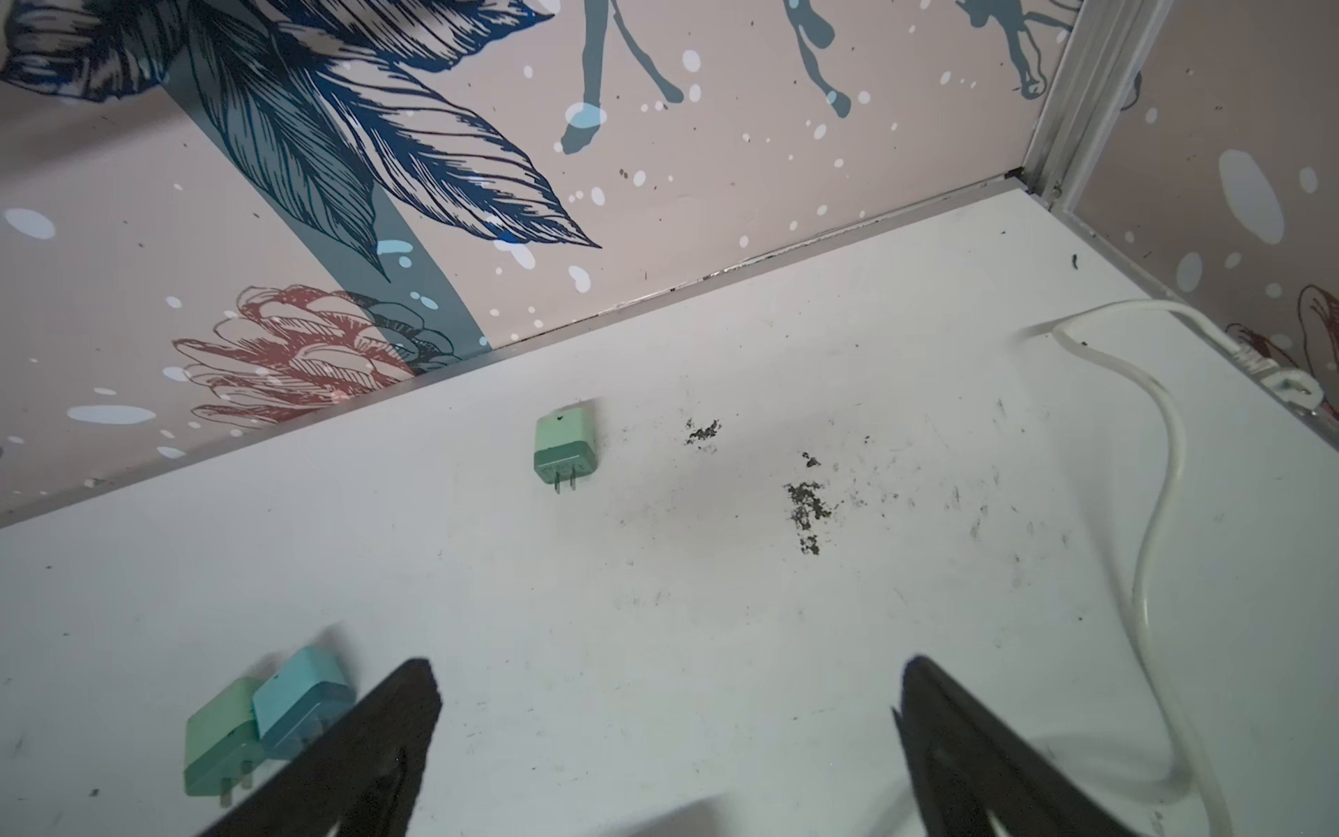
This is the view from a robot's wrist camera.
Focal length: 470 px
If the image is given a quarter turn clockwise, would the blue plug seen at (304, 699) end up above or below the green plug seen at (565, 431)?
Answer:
Above
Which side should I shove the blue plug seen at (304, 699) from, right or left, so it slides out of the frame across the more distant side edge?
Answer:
Left
